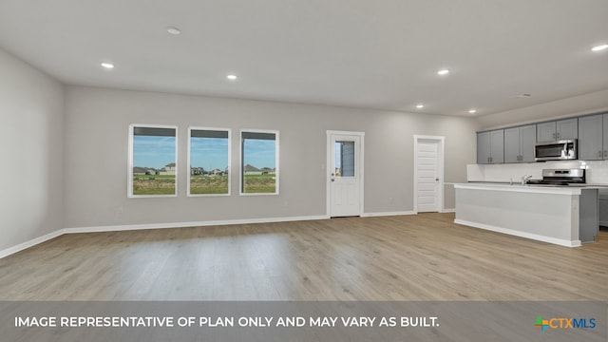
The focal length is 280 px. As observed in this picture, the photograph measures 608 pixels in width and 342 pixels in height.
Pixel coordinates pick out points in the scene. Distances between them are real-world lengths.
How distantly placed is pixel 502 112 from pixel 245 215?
759 centimetres

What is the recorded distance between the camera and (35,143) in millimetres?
4488

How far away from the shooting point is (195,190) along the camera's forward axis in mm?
6012

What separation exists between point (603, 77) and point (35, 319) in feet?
27.5

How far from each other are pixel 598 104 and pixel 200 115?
8598mm

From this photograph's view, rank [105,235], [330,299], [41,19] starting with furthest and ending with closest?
[105,235]
[41,19]
[330,299]

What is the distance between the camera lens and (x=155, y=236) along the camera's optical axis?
16.6 feet

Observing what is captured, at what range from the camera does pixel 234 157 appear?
6.28 meters

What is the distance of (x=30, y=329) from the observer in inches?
79.4

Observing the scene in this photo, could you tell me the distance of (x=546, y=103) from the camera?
22.1ft

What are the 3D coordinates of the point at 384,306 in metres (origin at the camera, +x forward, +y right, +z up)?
(2.37, 0.69, -1.16)

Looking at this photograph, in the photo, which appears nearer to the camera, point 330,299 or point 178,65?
point 330,299

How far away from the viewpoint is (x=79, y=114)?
5355mm

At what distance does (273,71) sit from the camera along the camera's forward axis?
15.2ft

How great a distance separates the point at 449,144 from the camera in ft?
26.9

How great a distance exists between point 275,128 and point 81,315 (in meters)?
5.00

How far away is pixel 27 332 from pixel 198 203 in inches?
161

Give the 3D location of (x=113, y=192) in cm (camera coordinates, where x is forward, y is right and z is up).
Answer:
(553, -381, -43)

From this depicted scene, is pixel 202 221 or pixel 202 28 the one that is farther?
pixel 202 221

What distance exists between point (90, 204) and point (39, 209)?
84 cm

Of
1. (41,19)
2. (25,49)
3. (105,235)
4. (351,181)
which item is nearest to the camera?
(41,19)

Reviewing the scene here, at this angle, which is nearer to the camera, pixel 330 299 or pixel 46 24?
pixel 330 299

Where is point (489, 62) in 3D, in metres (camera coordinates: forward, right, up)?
(4.24, 2.85, 1.67)
